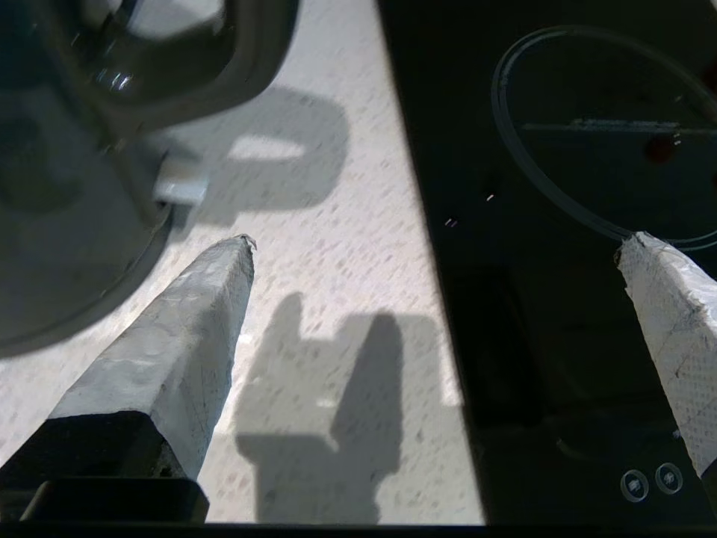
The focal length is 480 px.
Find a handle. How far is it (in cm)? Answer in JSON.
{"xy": [160, 81], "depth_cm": 14.1}
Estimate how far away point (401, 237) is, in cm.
25.4
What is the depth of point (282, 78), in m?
0.282
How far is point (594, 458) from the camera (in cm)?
22.2
